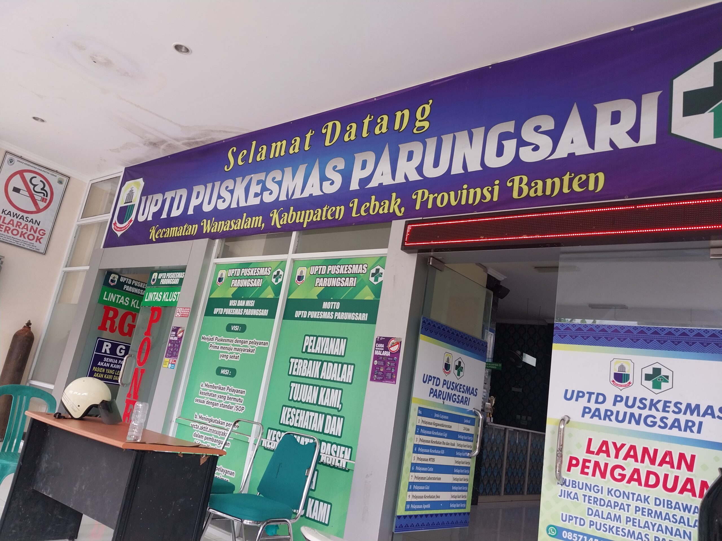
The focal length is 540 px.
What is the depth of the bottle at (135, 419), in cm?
292.4
